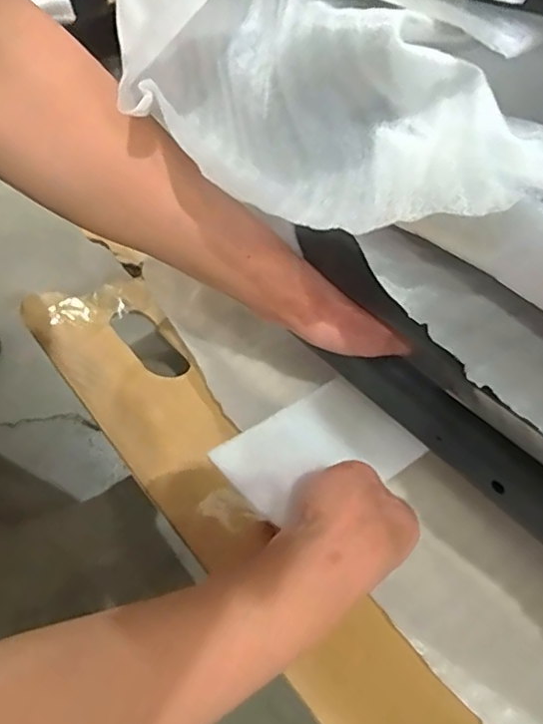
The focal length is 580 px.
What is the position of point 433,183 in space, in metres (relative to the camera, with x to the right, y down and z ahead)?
(0.053, -0.059, 0.199)

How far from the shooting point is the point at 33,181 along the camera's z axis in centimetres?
27.9

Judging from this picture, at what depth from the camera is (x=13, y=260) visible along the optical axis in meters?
0.88

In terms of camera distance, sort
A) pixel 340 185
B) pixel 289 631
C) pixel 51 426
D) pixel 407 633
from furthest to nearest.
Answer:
pixel 51 426 → pixel 407 633 → pixel 340 185 → pixel 289 631

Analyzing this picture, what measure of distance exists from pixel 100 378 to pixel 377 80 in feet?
0.95

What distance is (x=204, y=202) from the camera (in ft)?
0.98

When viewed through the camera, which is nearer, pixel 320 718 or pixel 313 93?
pixel 313 93

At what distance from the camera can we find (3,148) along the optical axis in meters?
0.27

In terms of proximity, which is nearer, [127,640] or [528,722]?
[127,640]

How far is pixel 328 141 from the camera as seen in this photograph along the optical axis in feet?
0.75

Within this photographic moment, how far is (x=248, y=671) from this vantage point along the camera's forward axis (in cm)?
19.3

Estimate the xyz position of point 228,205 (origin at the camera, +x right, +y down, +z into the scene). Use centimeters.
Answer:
(-2.4, -8.3, 30.9)

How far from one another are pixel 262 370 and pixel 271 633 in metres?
0.27

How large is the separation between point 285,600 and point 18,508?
386 mm

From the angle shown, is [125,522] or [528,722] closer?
[528,722]

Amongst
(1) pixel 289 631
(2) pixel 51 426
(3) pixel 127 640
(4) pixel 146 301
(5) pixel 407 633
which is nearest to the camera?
(3) pixel 127 640

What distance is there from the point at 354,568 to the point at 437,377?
154 mm

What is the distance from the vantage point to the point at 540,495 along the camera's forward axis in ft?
1.00

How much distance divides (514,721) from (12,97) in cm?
36.7

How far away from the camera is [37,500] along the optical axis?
1.704 ft

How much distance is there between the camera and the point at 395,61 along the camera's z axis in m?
0.19

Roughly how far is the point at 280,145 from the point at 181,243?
86mm

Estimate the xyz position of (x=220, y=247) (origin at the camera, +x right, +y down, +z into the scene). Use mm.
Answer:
(-29, -61, 310)
